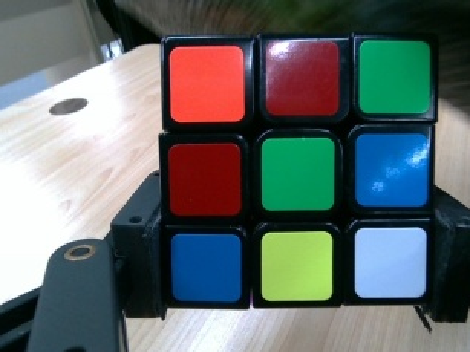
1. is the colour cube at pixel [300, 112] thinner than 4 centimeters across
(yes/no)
no
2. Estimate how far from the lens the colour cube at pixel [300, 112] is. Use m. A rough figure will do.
0.07 meters
